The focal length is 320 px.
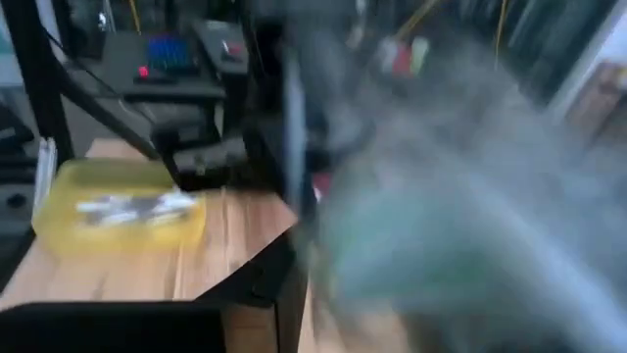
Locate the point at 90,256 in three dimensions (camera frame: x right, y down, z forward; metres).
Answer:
(-0.385, 0.134, 0.528)

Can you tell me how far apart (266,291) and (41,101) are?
684 millimetres

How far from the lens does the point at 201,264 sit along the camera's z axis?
56.4 centimetres

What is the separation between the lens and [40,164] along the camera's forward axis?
57.6 cm

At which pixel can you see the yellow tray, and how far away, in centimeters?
(117, 212), 59.4 centimeters

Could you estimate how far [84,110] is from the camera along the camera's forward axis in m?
0.569

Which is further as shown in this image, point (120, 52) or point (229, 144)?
point (120, 52)

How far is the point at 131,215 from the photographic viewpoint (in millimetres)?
593

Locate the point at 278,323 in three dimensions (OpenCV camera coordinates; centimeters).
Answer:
(-0.8, 2.8, 6.1)

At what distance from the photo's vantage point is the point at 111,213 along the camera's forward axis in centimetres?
58.9

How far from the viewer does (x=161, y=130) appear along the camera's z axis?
196 mm

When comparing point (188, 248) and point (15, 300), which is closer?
point (15, 300)

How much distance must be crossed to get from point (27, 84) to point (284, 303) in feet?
2.214

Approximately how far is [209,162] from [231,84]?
903 millimetres

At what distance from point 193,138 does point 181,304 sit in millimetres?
187

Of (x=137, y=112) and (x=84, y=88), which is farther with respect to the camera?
(x=137, y=112)

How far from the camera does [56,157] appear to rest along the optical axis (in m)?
0.596

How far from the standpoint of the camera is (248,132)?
18.3 centimetres
